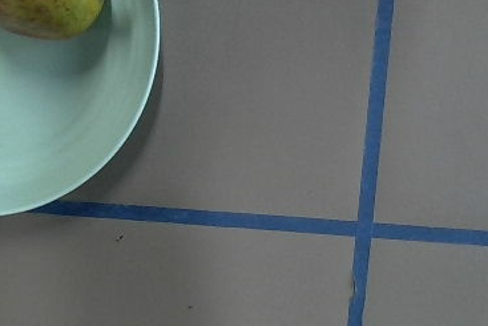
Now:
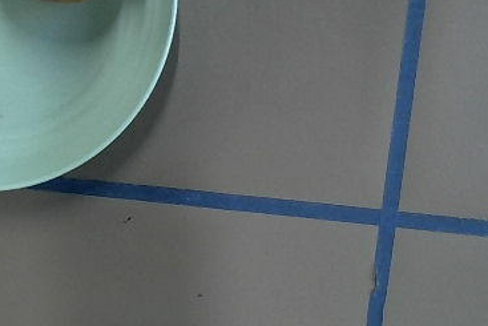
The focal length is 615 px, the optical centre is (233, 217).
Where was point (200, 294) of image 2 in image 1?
[190, 306]
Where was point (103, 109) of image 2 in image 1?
[94, 137]
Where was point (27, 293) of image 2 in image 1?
[28, 310]
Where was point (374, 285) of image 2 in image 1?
[353, 292]
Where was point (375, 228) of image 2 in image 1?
[352, 239]
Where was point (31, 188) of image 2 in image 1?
[30, 211]
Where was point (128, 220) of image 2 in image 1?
[120, 238]
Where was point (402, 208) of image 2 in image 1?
[376, 219]
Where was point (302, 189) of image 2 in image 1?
[282, 205]
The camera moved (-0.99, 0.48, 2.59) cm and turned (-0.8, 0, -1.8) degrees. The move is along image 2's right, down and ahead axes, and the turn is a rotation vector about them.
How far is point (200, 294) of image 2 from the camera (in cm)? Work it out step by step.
Match in image 1: (190, 306)
Lens distortion: small
Corrected for the turn = (190, 306) rotated by (0.8, 0, 1.8) degrees = (187, 296)
Parallax in x = 187 − 200 = -13 px
Pixels from centre = 187 − 233 = -46 px
Depth = (focal length × move right − pixels from centre × move ahead) ÷ parallax = (615 × (-0.99) − (-46) × 2.59) ÷ (-13) = (-608.85 − (-119.14)) ÷ (-13) = -489.71 ÷ (-13) = 37.7 cm
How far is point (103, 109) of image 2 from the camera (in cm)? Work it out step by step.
Match in image 1: (94, 137)
Lens distortion: small
Corrected for the turn = (94, 137) rotated by (0.8, 0, 1.8) degrees = (96, 124)
Parallax in y = 124 − 109 = 15 px
Pixels from centre = 124 − 217 = -93 px
Depth = (focal length × move down − pixels from centre × move ahead) ÷ parallax = (615 × 0.48 − (-93) × 2.59) ÷ 15 = (295.2 − (-240.87)) ÷ 15 = 536.07 ÷ 15 = 35.7 cm
